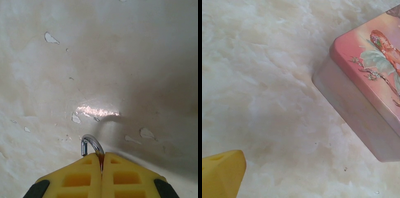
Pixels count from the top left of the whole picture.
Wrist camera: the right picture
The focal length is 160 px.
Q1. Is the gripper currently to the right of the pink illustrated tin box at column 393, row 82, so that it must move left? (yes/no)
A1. No

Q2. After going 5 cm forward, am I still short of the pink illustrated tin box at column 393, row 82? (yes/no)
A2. Yes

